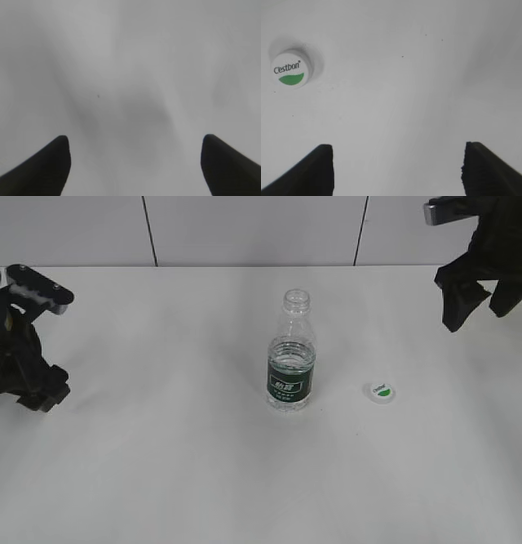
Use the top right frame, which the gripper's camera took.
- Give the along-axis distance from the fingertip plane to the cap @ (291, 67).
A: 10.8 centimetres
B: 5.1 centimetres
C: 2.4 centimetres
D: 22.9 centimetres
- A
- Compared with the jaws, is the cap @ (291, 67) on the left or the right?
A: right
B: left
- B
- vertical distance from gripper axis to the cap @ (291, 67) (gripper frame)? I need it in cm.
- Up 1.6 centimetres.
